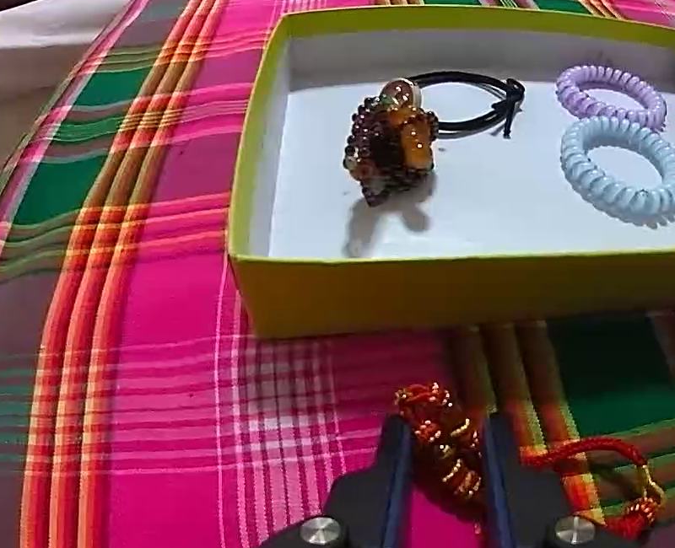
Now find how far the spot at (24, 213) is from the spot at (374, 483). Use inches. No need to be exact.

Approx. 7 in.

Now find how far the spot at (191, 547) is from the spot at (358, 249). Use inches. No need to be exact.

Approx. 4 in.

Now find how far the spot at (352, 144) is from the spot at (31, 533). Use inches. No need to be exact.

Approx. 6 in.

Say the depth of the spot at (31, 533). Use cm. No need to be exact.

Approx. 11 cm.

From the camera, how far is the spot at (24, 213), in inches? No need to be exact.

Approx. 8 in.

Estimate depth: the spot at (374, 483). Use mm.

Approx. 93 mm.

